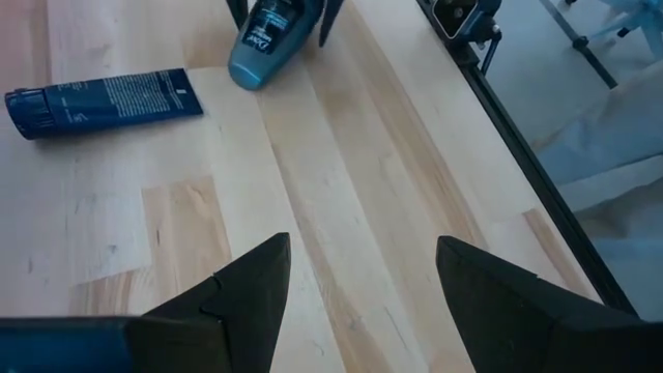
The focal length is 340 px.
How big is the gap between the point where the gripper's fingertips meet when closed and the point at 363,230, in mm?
118

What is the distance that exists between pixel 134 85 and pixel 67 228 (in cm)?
10.0

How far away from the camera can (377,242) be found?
0.739 ft

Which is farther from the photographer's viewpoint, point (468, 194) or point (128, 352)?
point (468, 194)

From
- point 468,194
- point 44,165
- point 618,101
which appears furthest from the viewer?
point 618,101

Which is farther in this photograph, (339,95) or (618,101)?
(618,101)

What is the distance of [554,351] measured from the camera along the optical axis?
5.8 cm

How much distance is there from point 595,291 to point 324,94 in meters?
0.250

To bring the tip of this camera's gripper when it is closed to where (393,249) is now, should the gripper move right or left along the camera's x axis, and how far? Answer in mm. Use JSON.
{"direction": "right", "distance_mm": 29}

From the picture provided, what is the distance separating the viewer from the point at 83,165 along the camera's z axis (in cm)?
21.0

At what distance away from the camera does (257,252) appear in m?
0.090

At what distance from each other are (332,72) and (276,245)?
0.219m

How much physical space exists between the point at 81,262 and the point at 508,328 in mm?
214

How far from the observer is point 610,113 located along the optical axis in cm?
64.2

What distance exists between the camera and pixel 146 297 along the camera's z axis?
185mm

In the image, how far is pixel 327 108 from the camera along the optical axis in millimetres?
265

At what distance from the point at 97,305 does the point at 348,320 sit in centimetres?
13.9

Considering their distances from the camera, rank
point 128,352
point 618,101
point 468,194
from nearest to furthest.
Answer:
point 128,352 < point 468,194 < point 618,101

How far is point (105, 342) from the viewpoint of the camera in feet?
0.115

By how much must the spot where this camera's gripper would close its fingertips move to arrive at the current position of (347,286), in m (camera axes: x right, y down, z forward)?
(-0.002, 0.041, 0.100)

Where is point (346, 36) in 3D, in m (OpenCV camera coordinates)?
(0.011, -0.139, 0.303)

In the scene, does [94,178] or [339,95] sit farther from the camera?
[339,95]

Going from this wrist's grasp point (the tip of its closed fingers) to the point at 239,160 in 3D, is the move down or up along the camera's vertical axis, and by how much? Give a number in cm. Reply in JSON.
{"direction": "up", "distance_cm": 4.0}

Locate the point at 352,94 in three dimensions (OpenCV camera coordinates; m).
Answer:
(0.015, -0.078, 0.275)

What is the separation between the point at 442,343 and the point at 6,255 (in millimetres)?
254

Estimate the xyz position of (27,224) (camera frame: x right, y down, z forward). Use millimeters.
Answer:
(-175, 20, 190)

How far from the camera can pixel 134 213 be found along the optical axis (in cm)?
20.3
